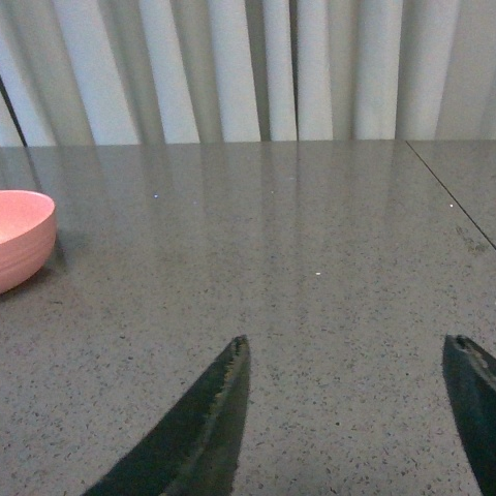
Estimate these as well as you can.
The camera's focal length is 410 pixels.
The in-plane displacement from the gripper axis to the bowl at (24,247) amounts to 21.6 cm to the left and 8.1 cm down.
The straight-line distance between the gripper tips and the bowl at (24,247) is 30.0 cm.
